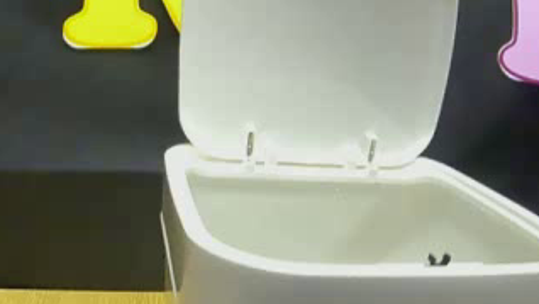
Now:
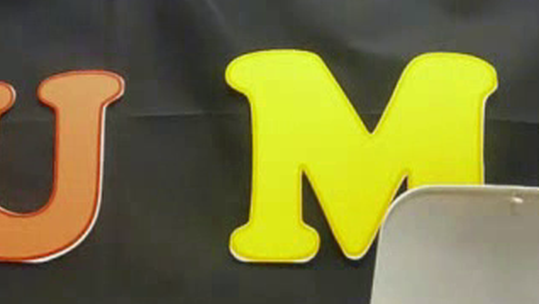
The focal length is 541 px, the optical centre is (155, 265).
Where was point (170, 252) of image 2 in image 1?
[2, 46]
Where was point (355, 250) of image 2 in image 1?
hidden
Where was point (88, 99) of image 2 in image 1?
out of view
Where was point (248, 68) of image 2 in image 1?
out of view
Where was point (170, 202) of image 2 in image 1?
out of view
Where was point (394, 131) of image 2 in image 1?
out of view
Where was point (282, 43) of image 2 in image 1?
out of view
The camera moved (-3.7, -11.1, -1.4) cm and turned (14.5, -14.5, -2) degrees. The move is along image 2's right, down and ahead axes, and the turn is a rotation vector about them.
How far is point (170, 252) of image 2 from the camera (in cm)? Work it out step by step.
Same point in image 1: (2, 46)
Lens distortion: too large to triangulate
Depth by eye ≈ 64.4 cm
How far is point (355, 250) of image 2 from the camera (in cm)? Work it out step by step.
Same point in image 1: hidden, so can't triangulate
Depth by eye ≈ 59.5 cm
